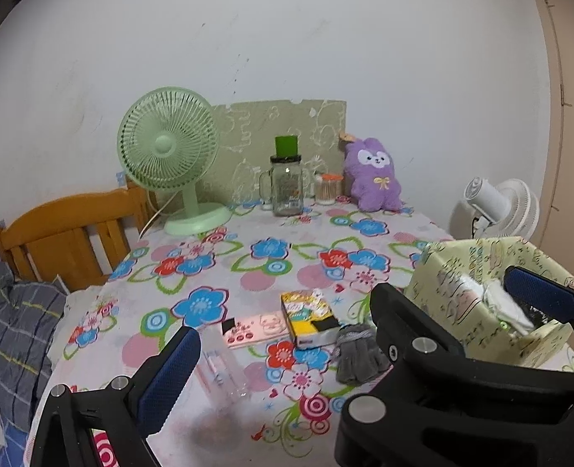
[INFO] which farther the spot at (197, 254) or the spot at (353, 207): the spot at (353, 207)
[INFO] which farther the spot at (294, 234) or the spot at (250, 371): the spot at (294, 234)
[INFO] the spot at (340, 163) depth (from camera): 71 cm
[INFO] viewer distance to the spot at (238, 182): 71 cm
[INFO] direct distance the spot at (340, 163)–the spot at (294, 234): 31 cm
